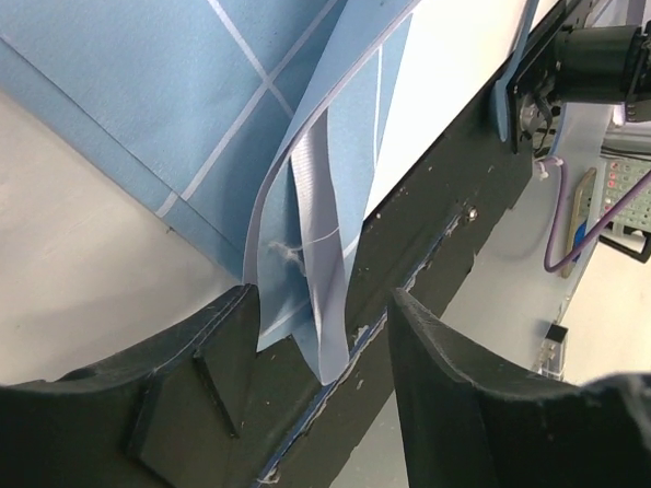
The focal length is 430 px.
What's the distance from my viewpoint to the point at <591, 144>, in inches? Its depth is about 24.0 inches.
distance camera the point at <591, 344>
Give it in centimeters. The camera is 243.3 centimeters from the point at <591, 344>.
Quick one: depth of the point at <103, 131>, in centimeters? Looks like 12.8 centimeters.
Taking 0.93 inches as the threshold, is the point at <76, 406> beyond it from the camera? Yes.
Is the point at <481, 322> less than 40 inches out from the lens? Yes.
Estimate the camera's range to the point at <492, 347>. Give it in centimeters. 48.5 centimeters from the camera.
